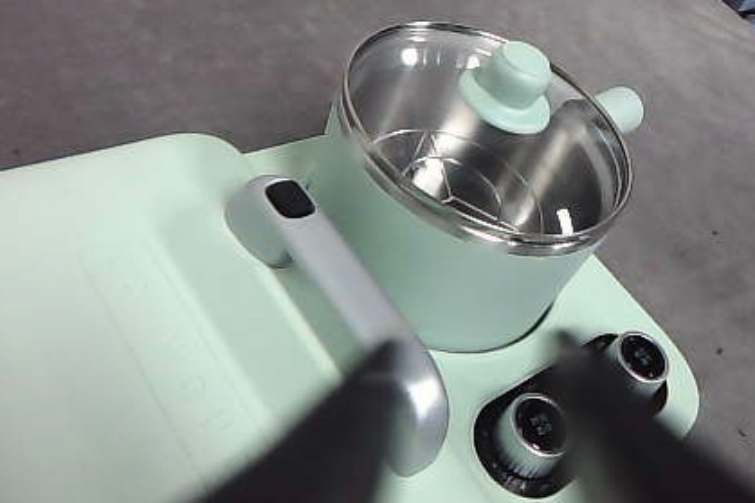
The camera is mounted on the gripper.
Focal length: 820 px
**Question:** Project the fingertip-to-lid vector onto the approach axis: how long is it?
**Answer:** Approximately 29.1cm

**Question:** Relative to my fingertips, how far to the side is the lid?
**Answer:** 0.7cm left

